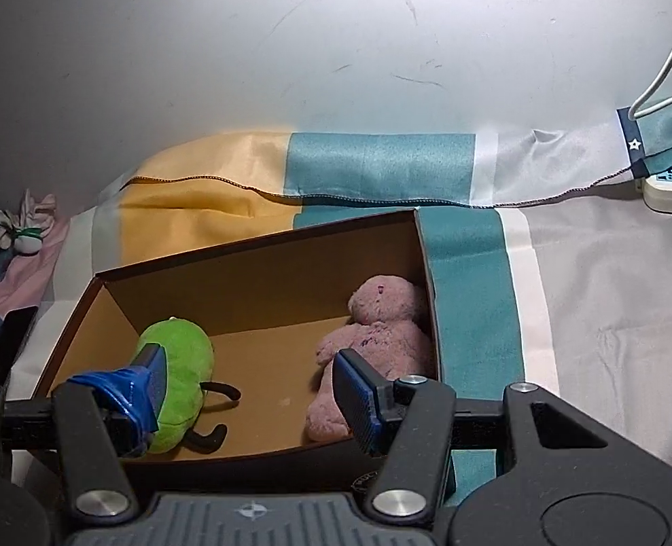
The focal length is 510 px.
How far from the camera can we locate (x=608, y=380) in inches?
14.13

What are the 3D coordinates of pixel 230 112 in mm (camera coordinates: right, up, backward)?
(-138, 214, -642)

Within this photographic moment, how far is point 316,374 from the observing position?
1.493ft

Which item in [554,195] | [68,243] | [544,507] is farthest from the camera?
[68,243]

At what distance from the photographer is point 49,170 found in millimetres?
762

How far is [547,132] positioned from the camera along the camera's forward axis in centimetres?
57.4

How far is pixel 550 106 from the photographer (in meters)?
0.557

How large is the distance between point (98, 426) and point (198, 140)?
0.656 m

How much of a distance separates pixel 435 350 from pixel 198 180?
16.97 inches

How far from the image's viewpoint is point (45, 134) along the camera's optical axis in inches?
28.10

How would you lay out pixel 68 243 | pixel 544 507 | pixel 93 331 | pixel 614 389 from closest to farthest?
1. pixel 544 507
2. pixel 614 389
3. pixel 93 331
4. pixel 68 243

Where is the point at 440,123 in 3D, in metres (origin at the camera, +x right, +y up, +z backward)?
(0.134, 0.182, -0.603)

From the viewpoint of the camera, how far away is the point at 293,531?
55mm

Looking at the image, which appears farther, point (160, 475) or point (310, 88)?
point (310, 88)

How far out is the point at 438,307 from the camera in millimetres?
478

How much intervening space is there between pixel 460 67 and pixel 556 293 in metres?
0.287

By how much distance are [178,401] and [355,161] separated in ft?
1.148

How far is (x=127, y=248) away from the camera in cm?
60.9

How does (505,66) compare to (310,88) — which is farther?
(310,88)

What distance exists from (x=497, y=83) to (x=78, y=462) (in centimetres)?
59.8

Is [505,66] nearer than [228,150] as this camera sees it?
Yes

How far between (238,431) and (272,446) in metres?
0.039

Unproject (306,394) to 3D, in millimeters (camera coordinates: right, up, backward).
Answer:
(-24, -108, -441)
